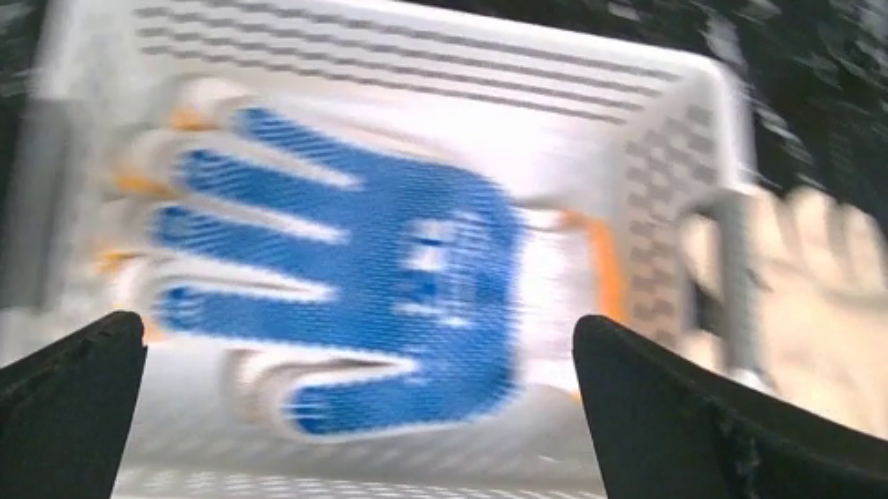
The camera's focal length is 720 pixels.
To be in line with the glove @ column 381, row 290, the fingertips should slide 0.9 centimeters to the right.
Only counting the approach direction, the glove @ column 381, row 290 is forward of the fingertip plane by 11.2 centimeters.
